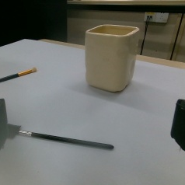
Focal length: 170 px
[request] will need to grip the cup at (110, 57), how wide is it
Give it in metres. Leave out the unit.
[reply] 0.100
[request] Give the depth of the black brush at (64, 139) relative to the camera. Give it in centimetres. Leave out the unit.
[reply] 23.5
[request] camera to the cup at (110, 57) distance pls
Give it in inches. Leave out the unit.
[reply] 11.5
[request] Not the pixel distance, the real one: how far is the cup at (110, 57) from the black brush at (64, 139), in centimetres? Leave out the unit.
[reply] 15.7
